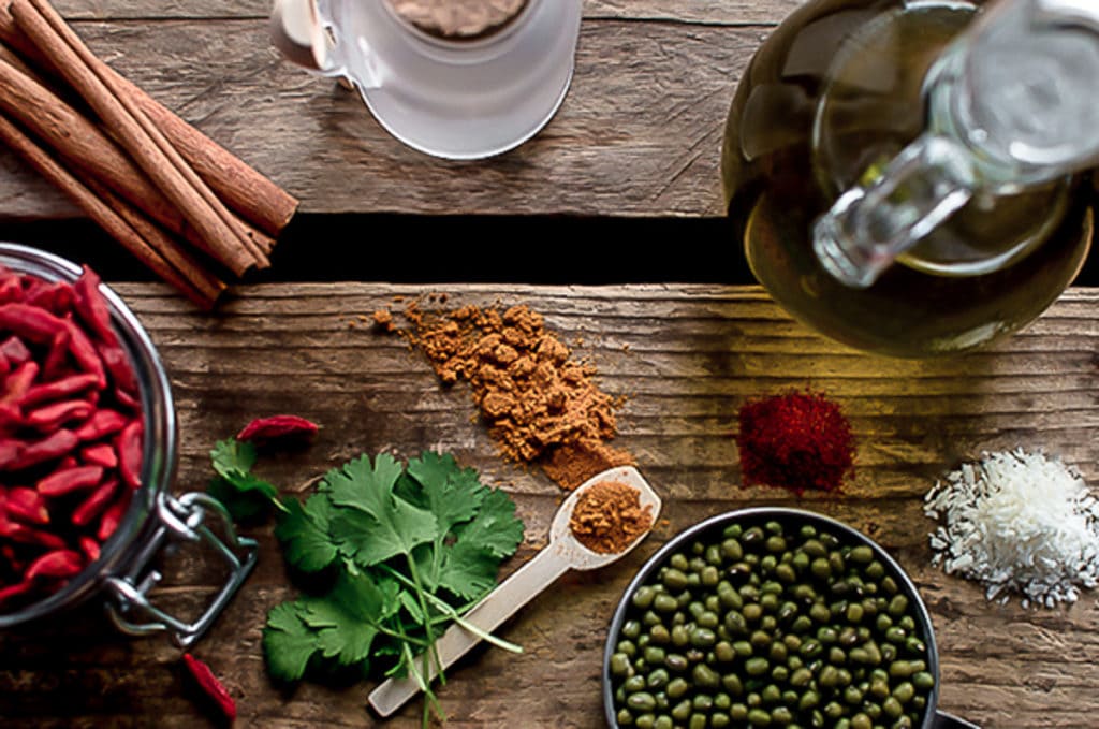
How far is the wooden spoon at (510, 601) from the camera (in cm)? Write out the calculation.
Opposite edges: (367, 697), (650, 486)
True span across the view ≈ 7.8 cm
Apparent span = √((650 − 367)² + (697 − 486)²) = 353 px
Focal length ≈ 2020 px
Depth = focal length × true span / apparent span = 2020 × 7.8 / 353 = 44.6 cm
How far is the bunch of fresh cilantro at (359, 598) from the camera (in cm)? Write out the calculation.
Opposite edges: (213, 493), (508, 495)
True span across the view ≈ 6.5 cm
Apparent span = √((508 − 213)² + (495 − 493)²) = 295 px
Depth = focal length × true span / apparent span = 2020 × 6.5 / 295 = 44.5 cm
